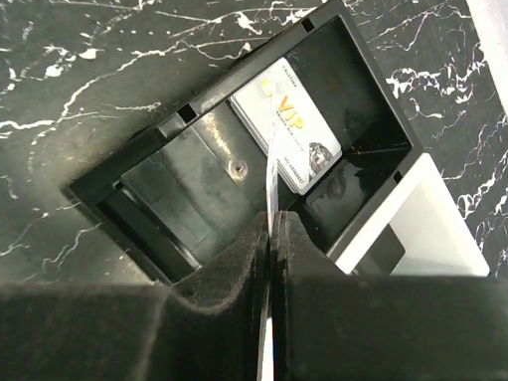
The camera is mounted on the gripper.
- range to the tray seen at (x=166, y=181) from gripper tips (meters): 0.124
